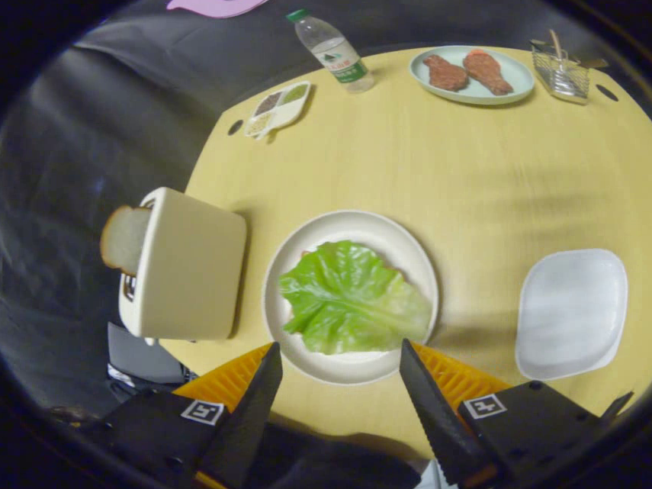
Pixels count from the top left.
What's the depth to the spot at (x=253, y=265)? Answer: 37.5 centimeters
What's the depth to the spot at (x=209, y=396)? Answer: 7.8 centimeters
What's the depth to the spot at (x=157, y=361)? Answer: 60.6 centimeters
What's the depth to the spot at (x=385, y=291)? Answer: 23.7 centimeters
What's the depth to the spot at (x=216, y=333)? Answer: 32.8 centimeters
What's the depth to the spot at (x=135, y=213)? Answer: 26.2 centimeters
